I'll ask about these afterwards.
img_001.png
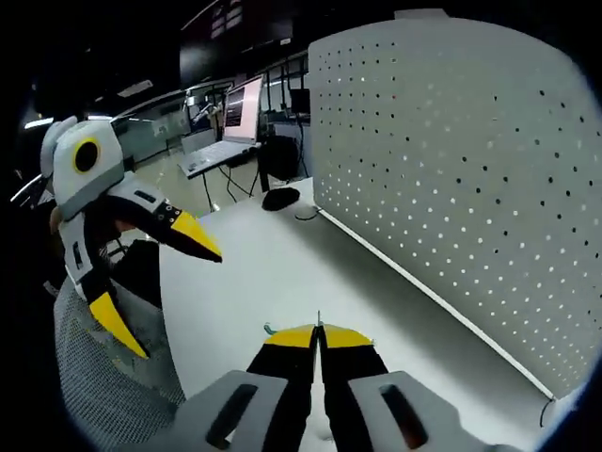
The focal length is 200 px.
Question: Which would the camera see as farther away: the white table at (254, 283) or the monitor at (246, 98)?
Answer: the monitor

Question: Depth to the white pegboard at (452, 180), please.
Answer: around 17.9 centimetres

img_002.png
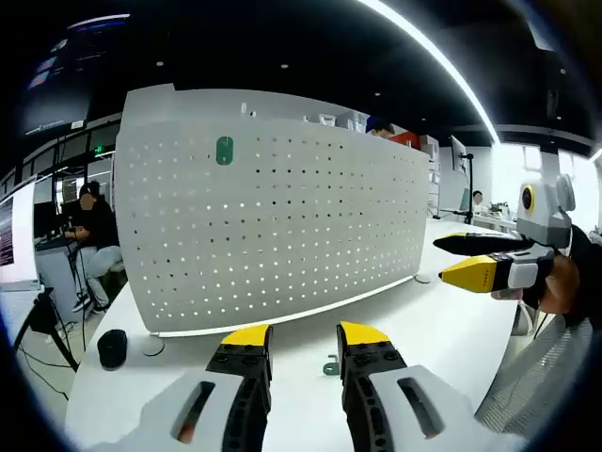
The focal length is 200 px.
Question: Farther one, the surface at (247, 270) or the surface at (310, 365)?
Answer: the surface at (247, 270)

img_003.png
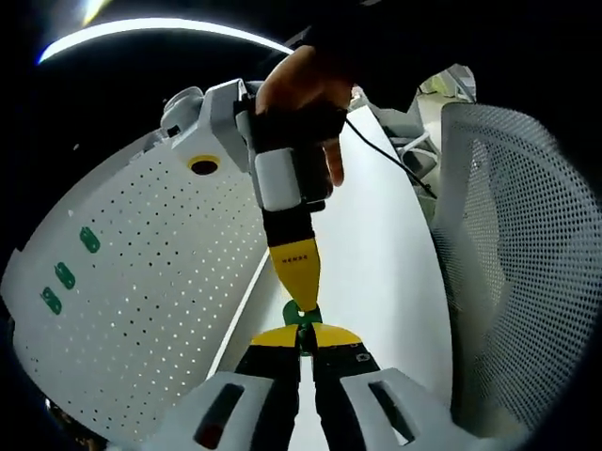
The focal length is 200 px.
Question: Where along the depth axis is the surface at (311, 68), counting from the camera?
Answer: around 11.0 centimetres

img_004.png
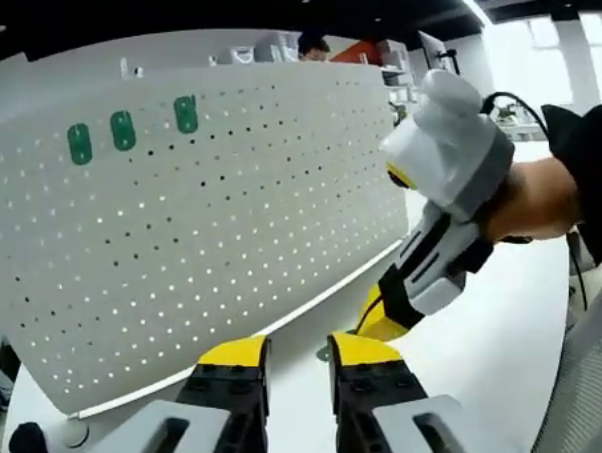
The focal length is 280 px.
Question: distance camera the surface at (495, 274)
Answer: around 36.3 centimetres

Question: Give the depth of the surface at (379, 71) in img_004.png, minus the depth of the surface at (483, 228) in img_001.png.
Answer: 32.4 centimetres

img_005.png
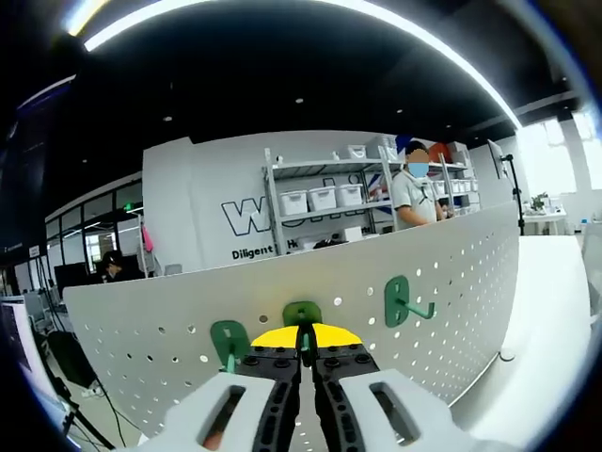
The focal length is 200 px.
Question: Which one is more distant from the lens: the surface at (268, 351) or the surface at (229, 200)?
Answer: the surface at (229, 200)

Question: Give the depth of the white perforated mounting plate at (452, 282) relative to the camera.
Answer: around 15.8 centimetres

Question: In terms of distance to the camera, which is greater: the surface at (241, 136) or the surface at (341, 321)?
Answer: the surface at (241, 136)

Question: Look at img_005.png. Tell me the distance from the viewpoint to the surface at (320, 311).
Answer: around 12.6 centimetres

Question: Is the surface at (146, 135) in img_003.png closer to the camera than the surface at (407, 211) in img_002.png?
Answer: no

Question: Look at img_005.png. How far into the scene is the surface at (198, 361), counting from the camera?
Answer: around 10.7 centimetres

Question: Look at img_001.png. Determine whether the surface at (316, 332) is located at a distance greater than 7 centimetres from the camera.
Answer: yes

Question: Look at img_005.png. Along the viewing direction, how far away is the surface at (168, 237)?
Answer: around 211.6 centimetres

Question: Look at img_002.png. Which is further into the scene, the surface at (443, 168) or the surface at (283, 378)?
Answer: the surface at (443, 168)

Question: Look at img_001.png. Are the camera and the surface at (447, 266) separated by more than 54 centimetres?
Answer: no

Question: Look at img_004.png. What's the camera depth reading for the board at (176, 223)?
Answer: around 29.9 centimetres

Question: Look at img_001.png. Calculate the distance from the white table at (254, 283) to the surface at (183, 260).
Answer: around 17.8 centimetres

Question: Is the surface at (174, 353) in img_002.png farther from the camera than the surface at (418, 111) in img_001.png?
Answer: yes

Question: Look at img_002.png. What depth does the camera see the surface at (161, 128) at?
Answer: around 21.4 centimetres

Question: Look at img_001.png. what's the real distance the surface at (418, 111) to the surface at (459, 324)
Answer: around 29.4 centimetres

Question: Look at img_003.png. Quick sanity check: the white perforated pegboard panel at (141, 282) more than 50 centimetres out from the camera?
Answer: no

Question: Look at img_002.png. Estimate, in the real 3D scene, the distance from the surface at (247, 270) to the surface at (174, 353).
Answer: around 20.7 centimetres

